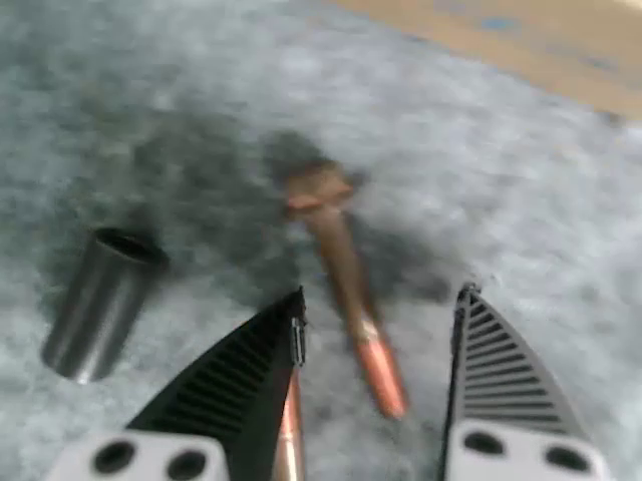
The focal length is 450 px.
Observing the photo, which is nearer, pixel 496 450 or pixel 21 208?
pixel 496 450

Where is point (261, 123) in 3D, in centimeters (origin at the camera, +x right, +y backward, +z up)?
(-1.5, -11.3, 2.9)

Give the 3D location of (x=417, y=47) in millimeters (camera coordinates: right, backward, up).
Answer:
(24, -115, 49)

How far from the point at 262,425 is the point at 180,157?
6.6 centimetres

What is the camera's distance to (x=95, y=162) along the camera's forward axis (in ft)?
0.362

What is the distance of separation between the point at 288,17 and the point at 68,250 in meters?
0.079

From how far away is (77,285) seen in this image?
0.103m

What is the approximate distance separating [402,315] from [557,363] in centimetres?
5.0

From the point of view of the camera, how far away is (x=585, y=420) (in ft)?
0.456

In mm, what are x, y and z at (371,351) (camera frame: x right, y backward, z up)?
(13, -119, -29)

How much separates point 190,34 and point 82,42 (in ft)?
0.081

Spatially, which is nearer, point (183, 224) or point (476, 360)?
point (476, 360)

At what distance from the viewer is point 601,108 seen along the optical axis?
12.1cm

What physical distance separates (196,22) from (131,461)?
0.094m

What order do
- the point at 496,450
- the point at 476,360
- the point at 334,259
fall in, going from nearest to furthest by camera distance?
the point at 496,450
the point at 476,360
the point at 334,259

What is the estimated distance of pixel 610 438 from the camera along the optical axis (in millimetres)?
141

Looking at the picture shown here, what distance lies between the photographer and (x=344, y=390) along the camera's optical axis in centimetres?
12.8

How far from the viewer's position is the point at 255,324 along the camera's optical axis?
110 millimetres

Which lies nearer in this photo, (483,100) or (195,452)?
(195,452)

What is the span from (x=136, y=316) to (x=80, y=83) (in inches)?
2.23

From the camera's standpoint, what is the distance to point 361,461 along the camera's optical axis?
0.436 feet

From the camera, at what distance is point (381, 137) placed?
0.118 metres

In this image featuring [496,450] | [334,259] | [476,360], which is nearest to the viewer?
[496,450]
